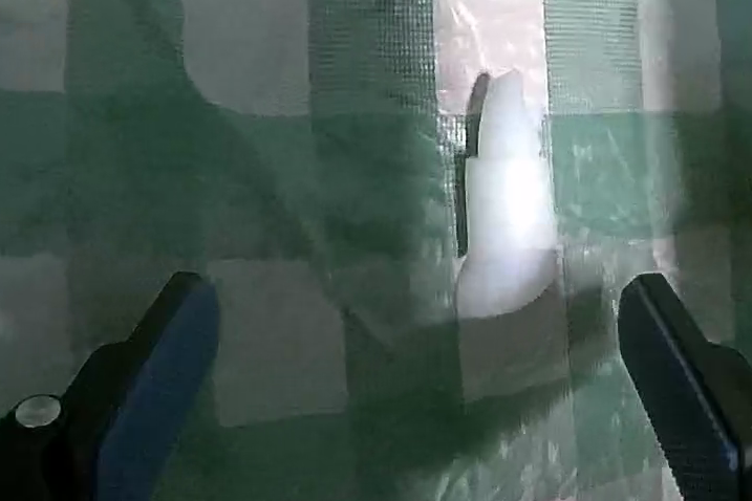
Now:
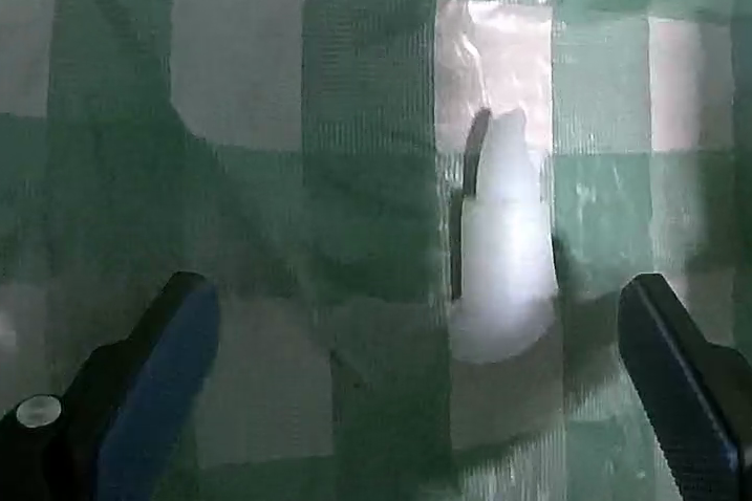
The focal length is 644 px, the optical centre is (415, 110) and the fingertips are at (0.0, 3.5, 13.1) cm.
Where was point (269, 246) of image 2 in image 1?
[283, 210]
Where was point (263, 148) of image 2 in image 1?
[275, 114]
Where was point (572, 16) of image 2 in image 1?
out of view
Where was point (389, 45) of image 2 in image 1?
[391, 15]
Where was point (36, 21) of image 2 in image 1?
[52, 1]
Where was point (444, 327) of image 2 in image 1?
[452, 282]
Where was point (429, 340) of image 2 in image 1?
[438, 295]
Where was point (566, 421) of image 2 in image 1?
[573, 374]
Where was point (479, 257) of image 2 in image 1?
[484, 214]
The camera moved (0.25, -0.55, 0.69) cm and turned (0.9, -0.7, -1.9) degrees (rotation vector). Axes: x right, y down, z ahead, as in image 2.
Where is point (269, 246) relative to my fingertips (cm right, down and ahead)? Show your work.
Match in image 1: (283, 210)
Lens distortion: too large to triangulate
Depth ≈ 12.6 cm
Right of the camera ≈ -3.0 cm
Down from the camera ≈ 2.8 cm
Offset = (right, down, depth) - fingertips = (-3.0, 2.8, 12.6) - (0.0, 3.5, 13.1) = (-3.0, -0.7, -0.5) cm
Would closing now pinch that exact spot? maybe
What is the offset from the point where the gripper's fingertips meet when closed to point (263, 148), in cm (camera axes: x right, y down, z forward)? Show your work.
Match in image 1: (275, 114)
Lens distortion: small
Without the rotation = (275, 114) rotated by (-0.9, 0.7, 1.9) degrees = (283, 120)
Disparity in y = 120 - 148 = -28 px
Pixels from centre = 120 - 110 = 10 px
Depth = (focal length * move down - pixels from centre * move ahead) / disparity = (644 * (-0.55) - 10 * 0.69) / (-28) = (-354.2 - 6.9) / (-28) = -361.1 / (-28) = 12.9 cm
Right of the camera = (x - centre x) * depth / focal length = (263 - 415) * 12.9 / 644 = -3.0 cm
Down from the camera = (y - centre y) * depth / focal length = (148 - 110) * 12.9 / 644 = 0.8 cm
Offset = (right, down, depth) - fingertips = (-3.0, 0.8, 12.9) - (0.0, 3.5, 13.1) = (-3.0, -2.7, -0.2) cm
Would closing now pinch that exact spot? no
